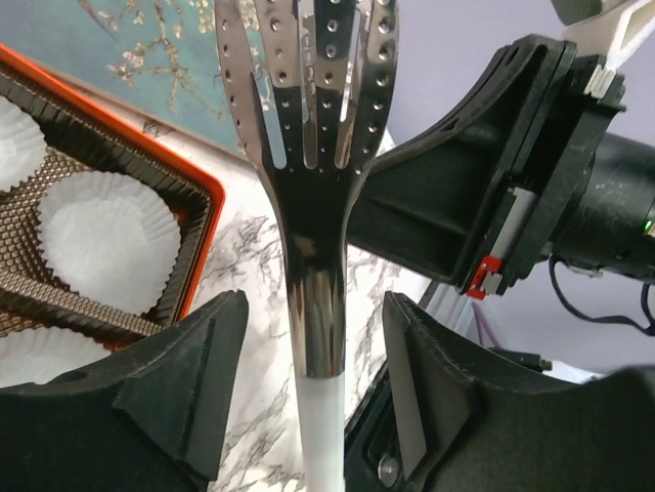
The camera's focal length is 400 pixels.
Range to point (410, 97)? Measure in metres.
0.585
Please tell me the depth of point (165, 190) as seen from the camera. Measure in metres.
0.280
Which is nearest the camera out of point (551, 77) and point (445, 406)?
point (445, 406)
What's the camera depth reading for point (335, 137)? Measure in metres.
0.109
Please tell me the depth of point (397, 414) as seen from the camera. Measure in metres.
0.121
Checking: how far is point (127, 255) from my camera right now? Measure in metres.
0.271
